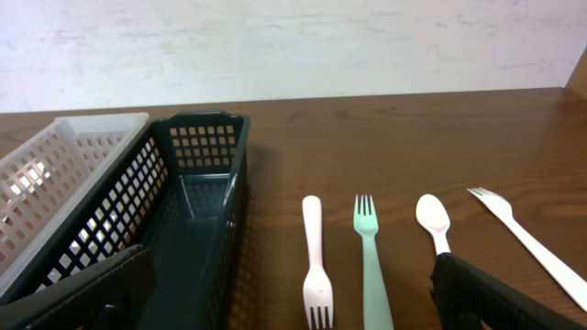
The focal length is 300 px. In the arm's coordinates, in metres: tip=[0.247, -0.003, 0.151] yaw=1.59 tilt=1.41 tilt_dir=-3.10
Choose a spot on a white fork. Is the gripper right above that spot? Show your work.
White fork: at (318, 302)
Where the gripper would land: below the picture
Error right in the picture ≈ 0.007 m
Error up in the picture ≈ 0.084 m
Picture right, in the arm's axes = (cos(yaw), sin(yaw)) = (cos(1.59), sin(1.59)) = (-0.019, 1.000)
Picture up, in the arm's axes = (-sin(yaw), cos(yaw)) = (-1.000, -0.019)
Move = error right × picture right + error up × picture up = 0.007 × (-0.019, 1.000) + 0.084 × (-1.000, -0.019) = (-0.084, 0.005) m
New position = tip + move = (0.247, -0.003) + (-0.084, 0.005) = (0.163, 0.002) m
Length of the move = √((-0.084)² + 0.005²) = 0.084 m
Lined up (within 0.02 m)? 0.084 ≥ 0.02, so no
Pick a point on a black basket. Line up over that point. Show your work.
Black basket: at (166, 202)
Where the gripper would land: below the picture
Error right in the picture ≈ -0.172 m
Error up in the picture ≈ 0.219 m
Picture right, in the arm's axes = (cos(yaw), sin(yaw)) = (cos(1.59), sin(1.59)) = (-0.019, 1.000)
Picture up, in the arm's axes = (-sin(yaw), cos(yaw)) = (-1.000, -0.019)
Move = error right × picture right + error up × picture up = -0.172 × (-0.019, 1.000) + 0.219 × (-1.000, -0.019) = (-0.216, -0.176) m
New position = tip + move = (0.247, -0.003) + (-0.216, -0.176) = (0.031, -0.179) m
Length of the move = √((-0.216)² + (-0.176)²) = 0.279 m
Lined up before the move (within 0.02 m)? 0.279 ≥ 0.02, so no
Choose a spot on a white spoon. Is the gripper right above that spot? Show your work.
White spoon: at (431, 212)
Where the gripper would land: below the picture
Error right in the picture ≈ 0.137 m
Error up in the picture ≈ 0.182 m
Picture right, in the arm's axes = (cos(yaw), sin(yaw)) = (cos(1.59), sin(1.59)) = (-0.019, 1.000)
Picture up, in the arm's axes = (-sin(yaw), cos(yaw)) = (-1.000, -0.019)
Move = error right × picture right + error up × picture up = 0.137 × (-0.019, 1.000) + 0.182 × (-1.000, -0.019) = (-0.185, 0.134) m
New position = tip + move = (0.247, -0.003) + (-0.185, 0.134) = (0.062, 0.131) m
Length of the move = √((-0.185)² + 0.134²) = 0.228 m
Lined up (within 0.02 m)? 0.228 ≥ 0.02, so no
